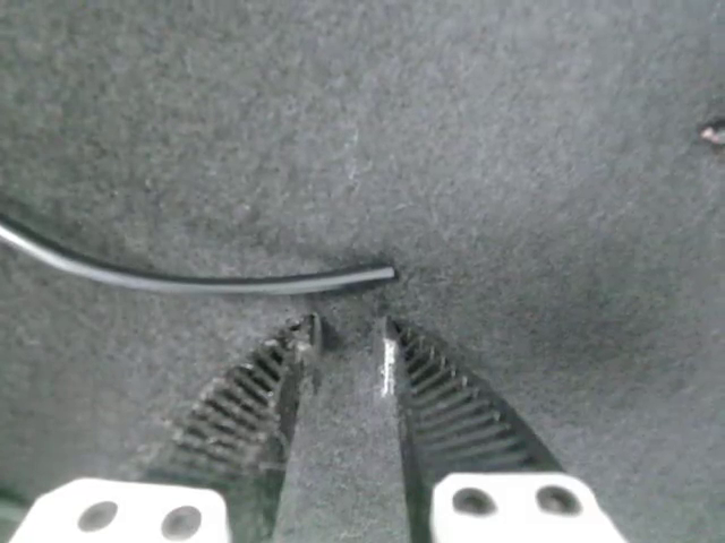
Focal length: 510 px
Prompt: I want to know how far the spot at pixel [279, 399] is from the camera. I need it in millimeters.
Response: 115 mm

Prompt: What depth does the camera see the spot at pixel [230, 182] at? I need it in millimeters.
Response: 126 mm

Prompt: the spot at pixel [230, 167] further than 200 mm from cam
Response: No

